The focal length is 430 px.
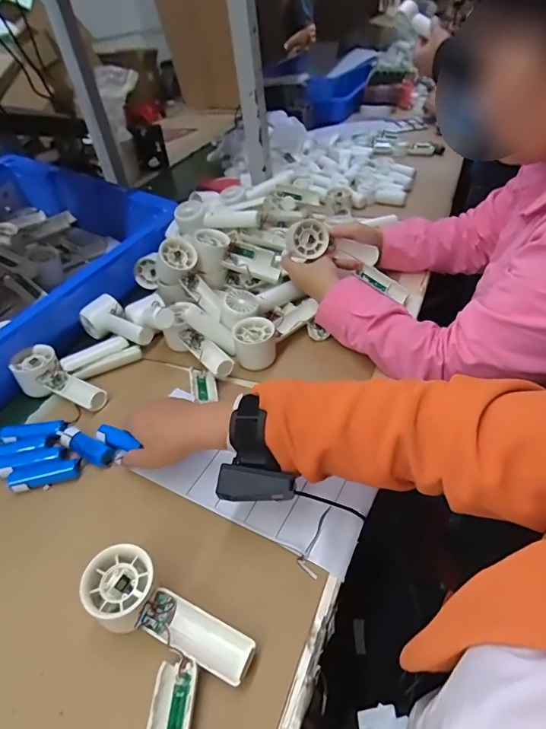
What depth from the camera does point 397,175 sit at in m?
1.006

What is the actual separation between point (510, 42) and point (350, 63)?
1.856m

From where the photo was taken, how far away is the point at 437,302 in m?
1.098

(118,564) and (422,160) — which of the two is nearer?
(118,564)

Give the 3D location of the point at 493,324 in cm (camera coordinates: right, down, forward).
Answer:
(23.6, -4.3, 46.2)

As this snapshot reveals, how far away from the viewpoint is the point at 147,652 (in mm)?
359

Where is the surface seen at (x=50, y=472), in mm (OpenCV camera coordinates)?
(-249, 121, 482)

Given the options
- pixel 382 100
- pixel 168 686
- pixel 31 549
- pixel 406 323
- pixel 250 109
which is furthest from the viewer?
pixel 382 100

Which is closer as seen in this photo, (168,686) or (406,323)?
(168,686)

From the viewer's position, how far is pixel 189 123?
1.747m

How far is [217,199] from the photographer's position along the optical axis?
2.726ft

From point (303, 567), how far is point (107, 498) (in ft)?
0.755

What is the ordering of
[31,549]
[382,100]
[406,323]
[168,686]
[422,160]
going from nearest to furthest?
[168,686] → [31,549] → [406,323] → [422,160] → [382,100]

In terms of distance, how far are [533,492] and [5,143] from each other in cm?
131.0

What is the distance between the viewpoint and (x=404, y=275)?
747 mm

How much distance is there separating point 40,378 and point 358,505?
1.464 feet

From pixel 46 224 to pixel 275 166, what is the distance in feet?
2.203

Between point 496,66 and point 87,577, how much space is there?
24.19 inches

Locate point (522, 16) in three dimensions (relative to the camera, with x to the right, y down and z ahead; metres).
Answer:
(0.233, -0.326, 0.403)

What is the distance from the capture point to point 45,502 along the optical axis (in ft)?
1.567

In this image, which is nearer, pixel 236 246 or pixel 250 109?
pixel 236 246

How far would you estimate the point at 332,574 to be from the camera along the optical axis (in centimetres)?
39.7

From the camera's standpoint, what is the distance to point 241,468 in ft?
1.293
